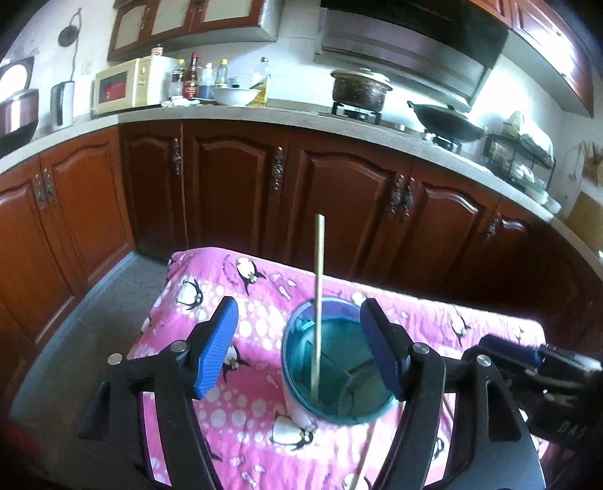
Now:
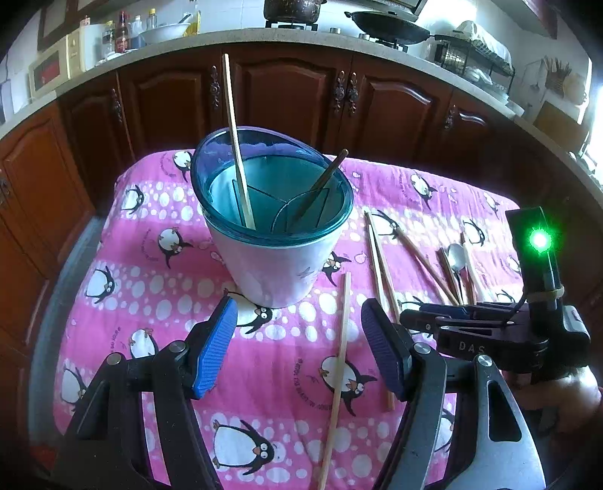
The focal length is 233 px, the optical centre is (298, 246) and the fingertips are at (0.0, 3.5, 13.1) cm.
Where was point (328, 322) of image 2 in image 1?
[356, 449]
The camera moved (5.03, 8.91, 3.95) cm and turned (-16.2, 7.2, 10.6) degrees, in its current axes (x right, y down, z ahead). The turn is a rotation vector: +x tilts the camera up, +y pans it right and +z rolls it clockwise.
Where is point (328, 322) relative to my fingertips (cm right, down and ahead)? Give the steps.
Match in image 1: (356, 449)
Lens distortion: too large to triangulate
Estimated depth ≈ 22.2 cm
Right of the camera ≈ 3.0 cm
Down from the camera ≈ 7.6 cm
Offset = (right, down, depth) - fingertips = (3.0, 7.6, 22.2) - (0.0, 3.5, 13.1) = (3.0, 4.1, 9.1) cm
If I closed now, would that point be between the fingertips? no
